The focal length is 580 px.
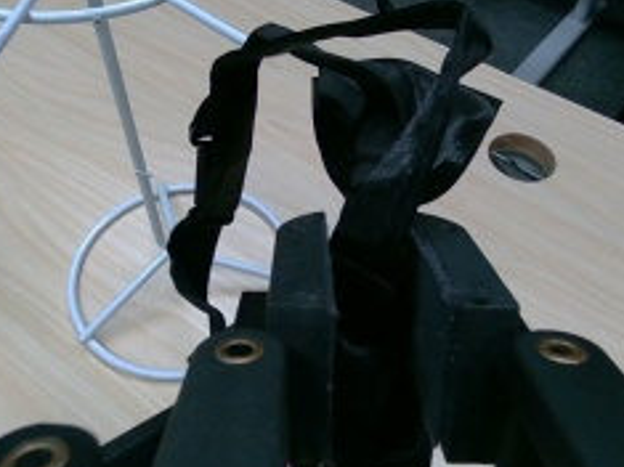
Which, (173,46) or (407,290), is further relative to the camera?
(173,46)

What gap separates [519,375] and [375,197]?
3.5cm

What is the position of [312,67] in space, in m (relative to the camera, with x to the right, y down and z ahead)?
(0.000, -0.136, 0.469)

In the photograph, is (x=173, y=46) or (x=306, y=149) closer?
(x=306, y=149)

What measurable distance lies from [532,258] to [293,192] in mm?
162

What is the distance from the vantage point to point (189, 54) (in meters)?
0.48

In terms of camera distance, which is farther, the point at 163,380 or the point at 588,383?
the point at 163,380

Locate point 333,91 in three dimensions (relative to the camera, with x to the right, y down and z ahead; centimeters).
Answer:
(0.4, -2.8, 11.3)

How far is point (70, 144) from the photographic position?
1.349 ft

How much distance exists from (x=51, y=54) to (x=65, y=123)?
8.7 cm

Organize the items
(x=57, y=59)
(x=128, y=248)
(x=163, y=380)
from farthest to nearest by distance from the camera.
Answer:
(x=57, y=59), (x=128, y=248), (x=163, y=380)

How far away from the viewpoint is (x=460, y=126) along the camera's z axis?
0.328 ft

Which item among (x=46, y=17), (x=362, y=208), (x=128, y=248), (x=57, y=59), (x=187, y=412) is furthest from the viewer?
(x=57, y=59)

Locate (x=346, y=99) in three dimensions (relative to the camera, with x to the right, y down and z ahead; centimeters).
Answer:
(0.7, -2.6, 11.2)

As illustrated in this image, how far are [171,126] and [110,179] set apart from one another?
0.206ft

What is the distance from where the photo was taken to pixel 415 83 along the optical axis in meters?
0.10

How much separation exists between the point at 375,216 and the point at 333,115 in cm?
3.1

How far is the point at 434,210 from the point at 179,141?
187 mm

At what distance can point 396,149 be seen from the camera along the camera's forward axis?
0.09 m

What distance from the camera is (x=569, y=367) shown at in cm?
6.7

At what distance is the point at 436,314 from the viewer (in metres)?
0.08

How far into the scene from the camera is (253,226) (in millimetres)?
375

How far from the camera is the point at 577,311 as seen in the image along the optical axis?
0.35 m
